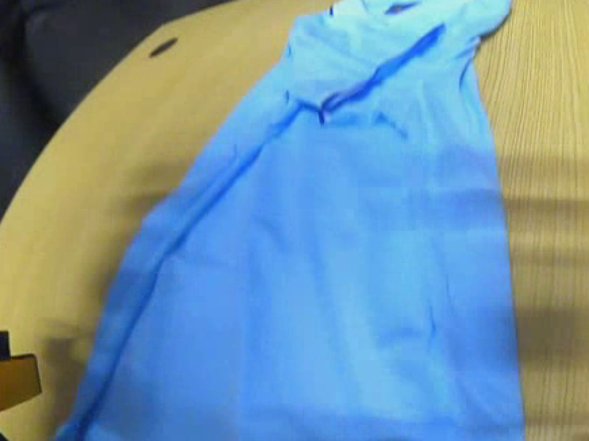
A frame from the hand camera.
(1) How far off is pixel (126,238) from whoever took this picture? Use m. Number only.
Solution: 0.349
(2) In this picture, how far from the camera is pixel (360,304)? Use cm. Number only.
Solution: 21.2
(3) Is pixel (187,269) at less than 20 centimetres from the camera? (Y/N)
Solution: N.
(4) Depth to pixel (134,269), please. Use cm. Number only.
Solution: 29.2
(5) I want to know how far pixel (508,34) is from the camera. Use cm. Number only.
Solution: 34.2
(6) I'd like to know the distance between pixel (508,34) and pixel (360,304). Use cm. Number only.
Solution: 32.1
